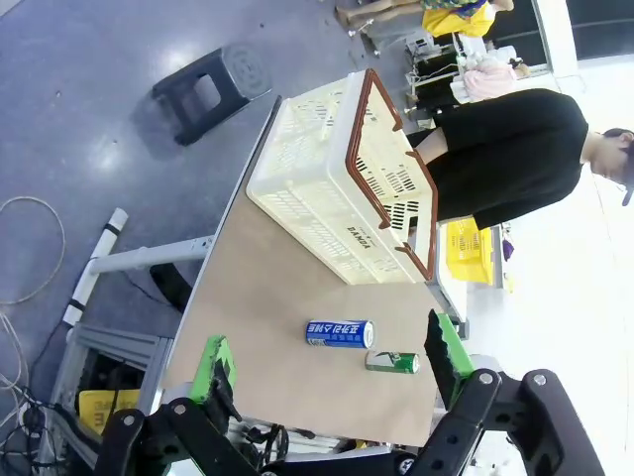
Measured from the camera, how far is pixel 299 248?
702mm

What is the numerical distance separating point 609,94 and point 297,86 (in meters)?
3.674

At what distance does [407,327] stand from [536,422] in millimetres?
1038

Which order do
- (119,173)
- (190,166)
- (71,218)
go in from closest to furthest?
(71,218) → (119,173) → (190,166)

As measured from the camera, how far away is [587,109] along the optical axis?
119.93 inches

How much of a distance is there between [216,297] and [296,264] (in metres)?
0.199

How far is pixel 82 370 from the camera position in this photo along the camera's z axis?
0.903 meters

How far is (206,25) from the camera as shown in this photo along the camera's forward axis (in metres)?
1.539

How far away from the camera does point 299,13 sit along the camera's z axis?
220.4 cm

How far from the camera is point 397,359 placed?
0.821 meters

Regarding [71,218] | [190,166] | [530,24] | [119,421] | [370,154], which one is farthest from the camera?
[530,24]

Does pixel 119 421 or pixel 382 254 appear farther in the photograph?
pixel 382 254

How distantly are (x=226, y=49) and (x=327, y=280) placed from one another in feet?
3.380

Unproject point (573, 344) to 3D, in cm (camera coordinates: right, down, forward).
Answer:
(220.9, 87.4, 247.1)

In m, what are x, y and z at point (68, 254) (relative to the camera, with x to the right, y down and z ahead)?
(-0.835, 0.036, 1.000)

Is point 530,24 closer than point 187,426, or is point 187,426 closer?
point 187,426

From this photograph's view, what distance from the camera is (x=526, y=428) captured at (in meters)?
0.086

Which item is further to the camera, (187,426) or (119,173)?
(119,173)

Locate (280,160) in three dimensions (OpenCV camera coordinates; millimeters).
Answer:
(-57, -126, 533)

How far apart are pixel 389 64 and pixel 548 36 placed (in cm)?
217.6

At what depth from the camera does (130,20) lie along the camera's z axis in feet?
3.915

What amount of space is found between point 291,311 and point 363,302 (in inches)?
10.39

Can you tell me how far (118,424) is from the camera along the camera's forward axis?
0.085 m
